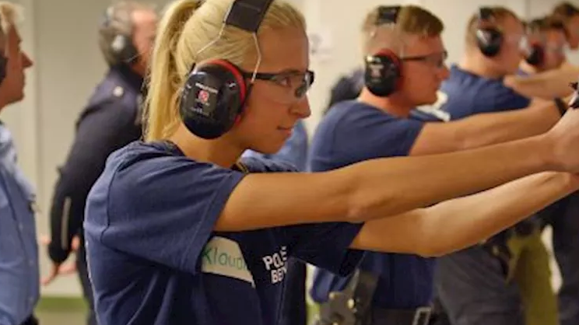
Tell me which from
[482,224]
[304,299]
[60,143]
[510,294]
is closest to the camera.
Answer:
[482,224]

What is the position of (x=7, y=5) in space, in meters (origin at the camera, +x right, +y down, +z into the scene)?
(-0.88, -0.49, 4.14)

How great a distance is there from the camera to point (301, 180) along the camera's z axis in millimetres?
2343

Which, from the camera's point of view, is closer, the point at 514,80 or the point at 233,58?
the point at 233,58

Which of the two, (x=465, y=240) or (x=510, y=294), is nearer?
(x=465, y=240)

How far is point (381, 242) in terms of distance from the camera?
2.84 metres

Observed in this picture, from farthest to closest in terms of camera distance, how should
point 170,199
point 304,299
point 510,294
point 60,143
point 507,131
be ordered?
point 60,143 → point 304,299 → point 510,294 → point 507,131 → point 170,199

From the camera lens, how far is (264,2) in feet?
8.10

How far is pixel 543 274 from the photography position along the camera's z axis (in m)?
6.34

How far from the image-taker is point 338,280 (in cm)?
399

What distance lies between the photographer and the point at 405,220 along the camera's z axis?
289 centimetres

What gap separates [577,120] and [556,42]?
5.80m

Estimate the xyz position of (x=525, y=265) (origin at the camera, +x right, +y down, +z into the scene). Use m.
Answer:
(1.13, 0.49, 6.30)

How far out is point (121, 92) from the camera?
5156 millimetres

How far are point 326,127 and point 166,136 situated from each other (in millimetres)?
1449

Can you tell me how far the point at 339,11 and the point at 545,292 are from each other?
11.3 ft

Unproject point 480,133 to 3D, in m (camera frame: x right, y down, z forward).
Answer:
(0.56, -0.09, 3.91)

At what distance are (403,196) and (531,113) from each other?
1584mm

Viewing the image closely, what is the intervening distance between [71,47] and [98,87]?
4501mm

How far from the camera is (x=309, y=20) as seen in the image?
9.37 metres

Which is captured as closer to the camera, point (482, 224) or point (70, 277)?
point (482, 224)

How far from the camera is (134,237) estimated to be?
240 centimetres

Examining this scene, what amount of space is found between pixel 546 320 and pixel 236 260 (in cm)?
430
